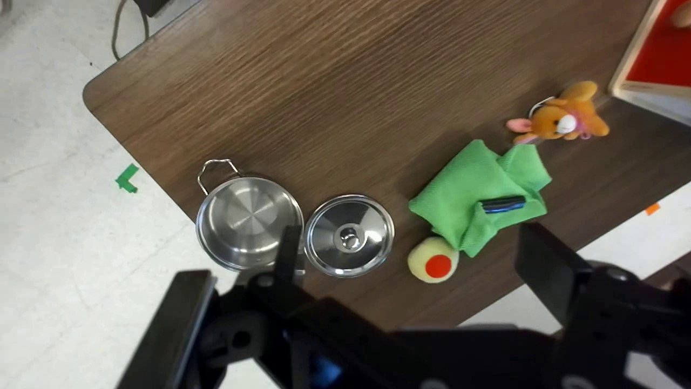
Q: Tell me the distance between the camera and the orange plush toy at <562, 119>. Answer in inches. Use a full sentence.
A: The distance from the camera to the orange plush toy at <562, 119> comes out to 14.8 inches.
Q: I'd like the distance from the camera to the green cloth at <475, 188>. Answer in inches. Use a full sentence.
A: Judging by eye, the green cloth at <475, 188> is 15.9 inches from the camera.
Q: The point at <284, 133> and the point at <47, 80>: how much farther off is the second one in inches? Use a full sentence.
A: Relative to the camera, the point at <47, 80> is deeper than the point at <284, 133> by 23.2 inches.
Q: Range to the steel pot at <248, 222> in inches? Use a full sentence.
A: The distance from the camera to the steel pot at <248, 222> is 16.3 inches.
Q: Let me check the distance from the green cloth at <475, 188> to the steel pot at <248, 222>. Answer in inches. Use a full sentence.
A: distance from the green cloth at <475, 188> to the steel pot at <248, 222> is roughly 9.4 inches
